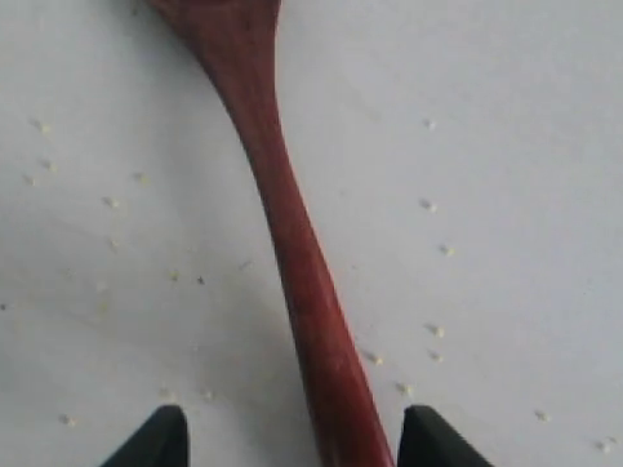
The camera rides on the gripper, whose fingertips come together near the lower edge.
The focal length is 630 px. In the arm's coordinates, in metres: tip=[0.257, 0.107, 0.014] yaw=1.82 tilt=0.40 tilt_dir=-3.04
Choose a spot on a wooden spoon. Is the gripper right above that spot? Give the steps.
Wooden spoon: pixel (230, 32)
Spot straight below the gripper: (288, 426)
Gap right in the picture ≈ -0.015 m
Gap up in the picture ≈ 0.091 m
Picture right, in the arm's axes = (cos(yaw), sin(yaw)) = (cos(1.82), sin(1.82)) = (-0.247, 0.969)
Picture up, in the arm's axes = (-sin(yaw), cos(yaw)) = (-0.969, -0.247)
Move = gap right × picture right + gap up × picture up = -0.015 × (-0.247, 0.969) + 0.091 × (-0.969, -0.247) = (-0.084, -0.037) m
Target = tip + move = (0.257, 0.107) + (-0.084, -0.037) = (0.173, 0.070) m
Distance to move = √((-0.084)² + (-0.037)²) = 0.092 m
Lined up (within 0.02 m)? 0.092 ≥ 0.02, so no
